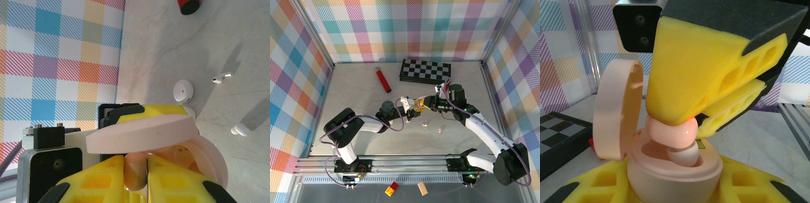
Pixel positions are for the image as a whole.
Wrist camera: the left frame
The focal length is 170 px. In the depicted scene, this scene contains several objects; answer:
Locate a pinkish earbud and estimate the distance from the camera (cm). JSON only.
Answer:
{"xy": [135, 177], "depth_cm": 8.3}

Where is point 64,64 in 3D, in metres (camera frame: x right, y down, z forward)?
(-0.284, -0.157, 0.692)

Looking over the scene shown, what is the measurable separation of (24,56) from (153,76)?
0.503m

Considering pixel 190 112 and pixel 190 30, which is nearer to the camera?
pixel 190 112

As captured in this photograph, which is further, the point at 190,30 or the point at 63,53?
the point at 63,53

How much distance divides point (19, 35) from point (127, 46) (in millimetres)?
407

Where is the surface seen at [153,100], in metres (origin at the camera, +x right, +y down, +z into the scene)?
(0.059, -0.003, 0.476)

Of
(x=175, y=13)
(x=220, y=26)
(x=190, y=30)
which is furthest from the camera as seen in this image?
(x=175, y=13)

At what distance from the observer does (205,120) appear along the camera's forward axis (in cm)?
31.3

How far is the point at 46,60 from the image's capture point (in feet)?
2.168

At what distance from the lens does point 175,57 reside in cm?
40.2

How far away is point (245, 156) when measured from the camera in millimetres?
245

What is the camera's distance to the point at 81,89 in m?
0.733

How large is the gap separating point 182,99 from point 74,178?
30.7 cm

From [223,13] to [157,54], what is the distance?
206 mm

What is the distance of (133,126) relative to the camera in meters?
0.066

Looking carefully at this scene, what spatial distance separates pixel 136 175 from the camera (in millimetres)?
83

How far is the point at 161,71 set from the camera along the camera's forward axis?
448 mm
